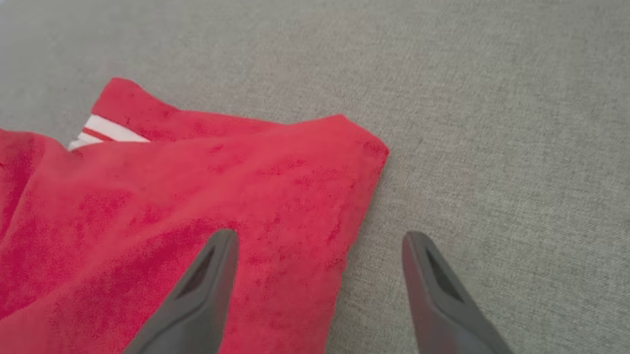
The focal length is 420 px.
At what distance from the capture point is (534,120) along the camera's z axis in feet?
0.659

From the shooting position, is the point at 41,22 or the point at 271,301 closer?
the point at 271,301

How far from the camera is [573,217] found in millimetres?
171

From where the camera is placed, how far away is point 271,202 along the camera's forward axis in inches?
6.40

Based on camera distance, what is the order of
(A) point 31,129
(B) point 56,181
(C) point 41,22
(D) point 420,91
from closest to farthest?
1. (B) point 56,181
2. (D) point 420,91
3. (A) point 31,129
4. (C) point 41,22

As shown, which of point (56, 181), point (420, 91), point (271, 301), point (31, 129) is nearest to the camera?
point (271, 301)

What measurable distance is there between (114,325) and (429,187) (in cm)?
14.2

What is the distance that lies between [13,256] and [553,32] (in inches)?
11.40

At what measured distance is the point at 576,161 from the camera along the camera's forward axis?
18.4 cm

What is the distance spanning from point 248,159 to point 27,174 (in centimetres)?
10.5

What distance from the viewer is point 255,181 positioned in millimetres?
169

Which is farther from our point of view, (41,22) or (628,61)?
(41,22)

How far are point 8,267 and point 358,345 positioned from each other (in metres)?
0.145

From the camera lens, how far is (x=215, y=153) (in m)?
0.193

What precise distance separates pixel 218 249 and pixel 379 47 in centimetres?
19.9

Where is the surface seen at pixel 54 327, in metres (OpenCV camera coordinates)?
(-0.093, 0.054, 0.149)

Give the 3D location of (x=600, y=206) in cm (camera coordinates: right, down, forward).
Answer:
(11.7, 1.2, 17.0)

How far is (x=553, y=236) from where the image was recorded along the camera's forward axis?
0.169 m

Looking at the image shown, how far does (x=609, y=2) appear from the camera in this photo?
0.241 m

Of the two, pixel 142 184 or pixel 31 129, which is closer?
pixel 142 184

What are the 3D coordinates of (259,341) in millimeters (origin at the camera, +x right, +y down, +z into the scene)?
(-18, 55, 140)

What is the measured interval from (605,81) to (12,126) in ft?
1.334

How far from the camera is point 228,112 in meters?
0.259
